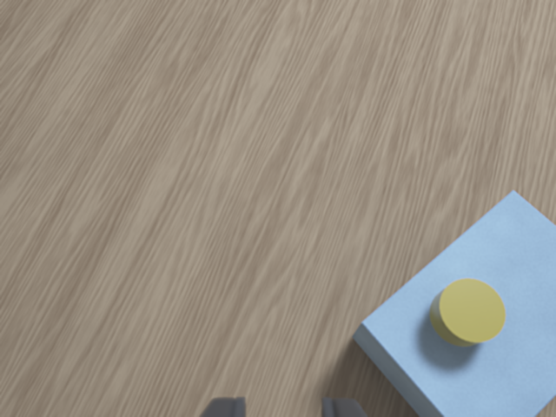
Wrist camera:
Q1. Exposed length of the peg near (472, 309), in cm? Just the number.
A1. 1.6

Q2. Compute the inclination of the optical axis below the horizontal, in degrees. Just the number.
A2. 67

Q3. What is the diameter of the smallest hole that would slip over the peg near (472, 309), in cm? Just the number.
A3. 2.4

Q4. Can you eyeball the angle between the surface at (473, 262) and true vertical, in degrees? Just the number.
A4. 90

